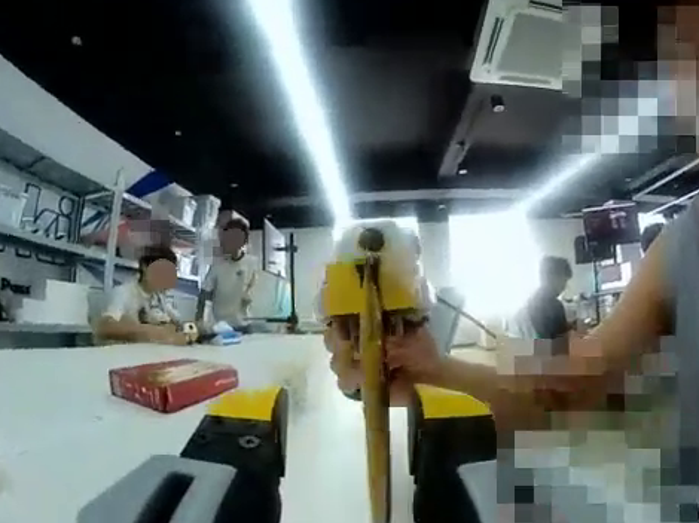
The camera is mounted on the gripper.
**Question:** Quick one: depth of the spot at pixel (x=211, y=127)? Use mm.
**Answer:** 2815 mm

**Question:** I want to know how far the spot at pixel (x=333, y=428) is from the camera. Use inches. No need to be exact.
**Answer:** 16 in

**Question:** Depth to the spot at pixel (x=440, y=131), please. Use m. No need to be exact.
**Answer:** 3.15 m

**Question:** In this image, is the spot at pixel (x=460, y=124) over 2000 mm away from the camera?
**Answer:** yep

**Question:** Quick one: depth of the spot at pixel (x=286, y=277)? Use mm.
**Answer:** 2334 mm

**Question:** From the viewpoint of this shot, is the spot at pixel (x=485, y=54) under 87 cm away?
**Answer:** nope

